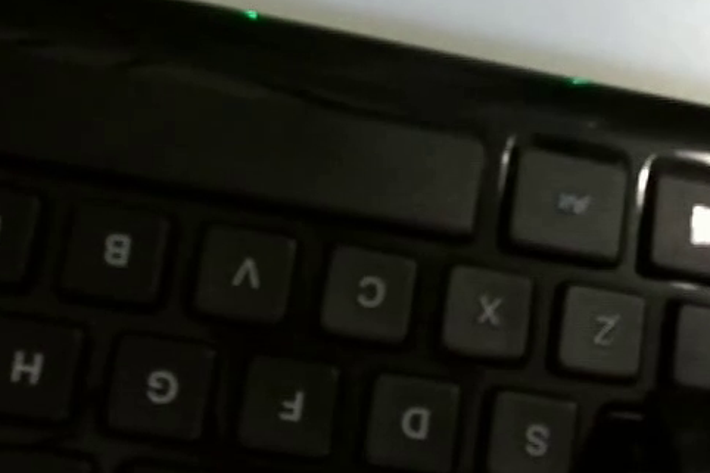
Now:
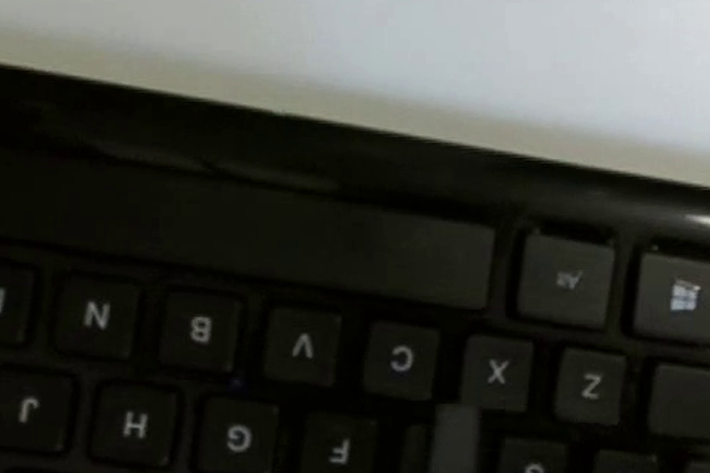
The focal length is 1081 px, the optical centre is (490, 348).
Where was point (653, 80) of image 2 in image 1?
[658, 1]
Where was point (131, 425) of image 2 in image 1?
[21, 368]
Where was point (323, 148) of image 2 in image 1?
[274, 45]
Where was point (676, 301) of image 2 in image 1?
[701, 232]
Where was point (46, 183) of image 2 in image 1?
out of view
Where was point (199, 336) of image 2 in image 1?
[115, 259]
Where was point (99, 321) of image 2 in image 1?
out of view
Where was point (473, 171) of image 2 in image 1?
[455, 79]
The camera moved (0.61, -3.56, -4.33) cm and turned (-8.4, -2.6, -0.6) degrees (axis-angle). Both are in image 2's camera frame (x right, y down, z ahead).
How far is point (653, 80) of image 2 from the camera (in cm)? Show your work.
Match in image 1: (658, 1)
Lens distortion: small
Corrected for the turn = (658, 1) rotated by (8.4, 2.6, 0.6) degrees = (725, -186)
Parallax in y = -186 - 80 = -266 px
Pixels from centre = -186 - 348 = -534 px
Depth = (focal length * move down - pixels from centre * move ahead) / parallax = (1081 * (-3.56) - (-534) * (-4.33)) / (-266) = (-3848.36 - 2312.22) / (-266) = -6160.58 / (-266) = 23.2 cm
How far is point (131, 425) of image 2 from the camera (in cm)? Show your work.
Match in image 1: (21, 368)
Lens distortion: small
Corrected for the turn = (21, 368) rotated by (8.4, 2.6, 0.6) degrees = (75, 205)
Parallax in y = 205 - 425 = -220 px
Pixels from centre = 205 - 348 = -143 px
Depth = (focal length * move down - pixels from centre * move ahead) / parallax = (1081 * (-3.56) - (-143) * (-4.33)) / (-220) = (-3848.36 - 619.19) / (-220) = -4467.55 / (-220) = 20.3 cm
